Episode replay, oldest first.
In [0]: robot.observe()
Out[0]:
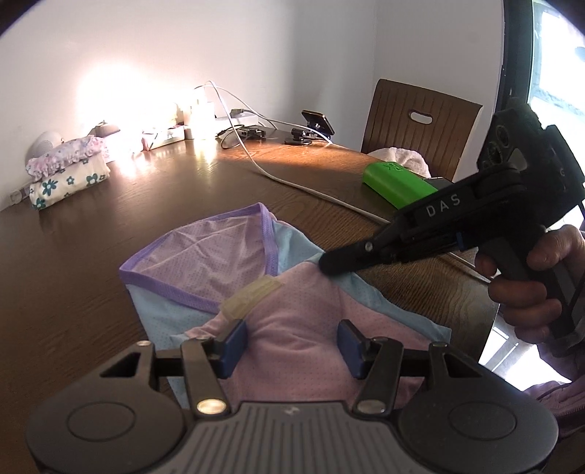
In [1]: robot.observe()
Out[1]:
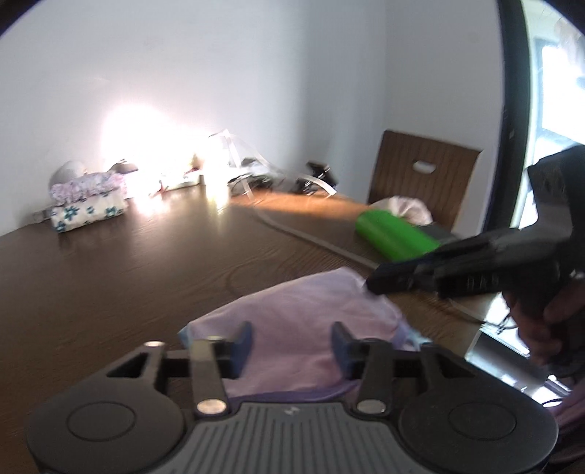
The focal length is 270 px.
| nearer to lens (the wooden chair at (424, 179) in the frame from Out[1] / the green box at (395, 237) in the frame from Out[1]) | green box |
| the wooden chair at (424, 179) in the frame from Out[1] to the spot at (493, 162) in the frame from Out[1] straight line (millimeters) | 422 |
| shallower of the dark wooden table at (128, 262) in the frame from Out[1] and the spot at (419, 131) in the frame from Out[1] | dark wooden table at (128, 262) in the frame from Out[1] |
